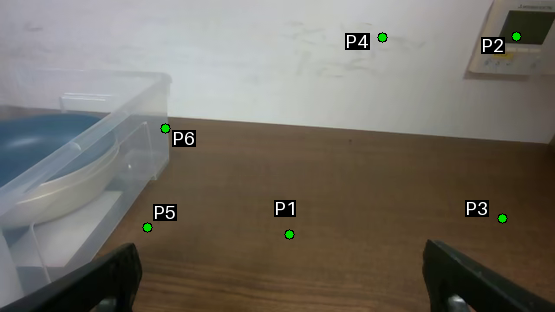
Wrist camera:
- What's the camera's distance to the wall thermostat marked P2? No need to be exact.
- about 48 centimetres
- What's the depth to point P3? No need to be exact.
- about 38 centimetres
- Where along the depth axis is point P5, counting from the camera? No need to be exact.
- about 34 centimetres
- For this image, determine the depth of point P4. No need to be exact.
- about 52 centimetres
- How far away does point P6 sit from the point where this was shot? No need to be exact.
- about 44 centimetres
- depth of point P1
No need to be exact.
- about 34 centimetres
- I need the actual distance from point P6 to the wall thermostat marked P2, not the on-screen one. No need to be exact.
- about 61 centimetres
